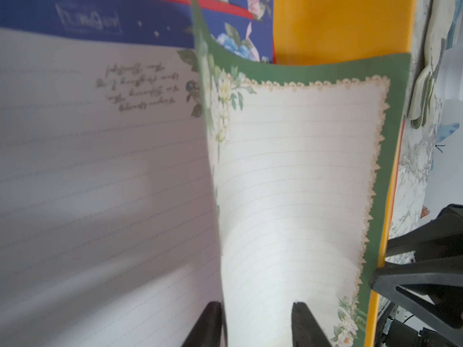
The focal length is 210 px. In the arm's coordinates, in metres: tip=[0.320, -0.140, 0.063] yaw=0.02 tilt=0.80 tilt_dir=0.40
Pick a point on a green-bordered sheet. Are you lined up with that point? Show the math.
Green-bordered sheet: at (294, 178)
Spot straight below the gripper: (210, 274)
Error right in the image ≈ 0.042 m
Error up in the image ≈ 0.050 m
Image right, in the arm's axes = (cos(yaw), sin(yaw)) = (cos(0.02), sin(0.02)) = (1.000, 0.020)
Image up, in the arm's axes = (-sin(yaw), cos(yaw)) = (-0.020, 1.000)
Move = error right × image right + error up × image up = 0.042 × (1.000, 0.020) + 0.050 × (-0.020, 1.000) = (0.041, 0.051) m
New position = tip + move = (0.320, -0.140) + (0.041, 0.051) = (0.361, -0.089) m
Distance to move = √(0.041² + 0.051²) = 0.065 m
Lined up (within 0.02 m)? 0.065 ≥ 0.02, so no
